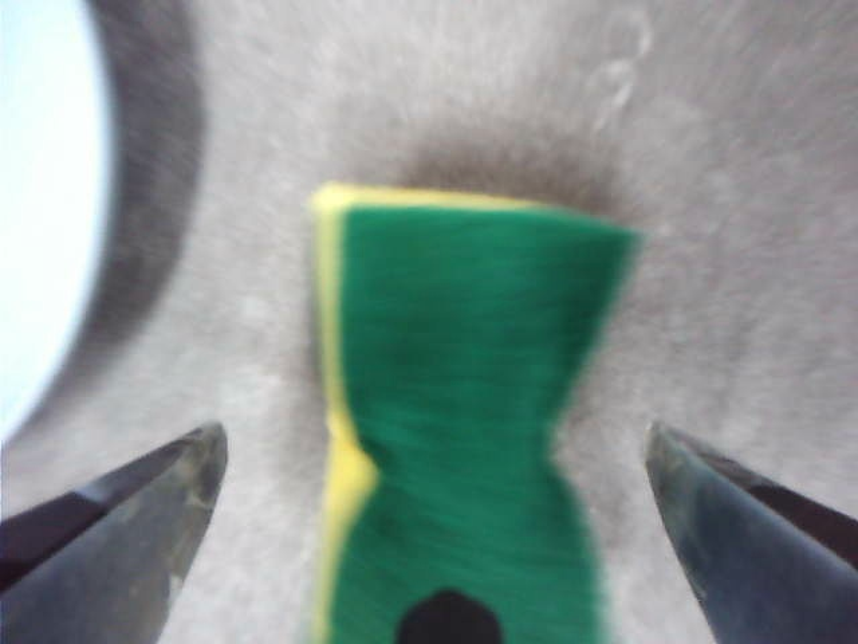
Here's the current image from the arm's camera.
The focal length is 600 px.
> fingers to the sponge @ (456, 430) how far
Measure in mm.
4 millimeters
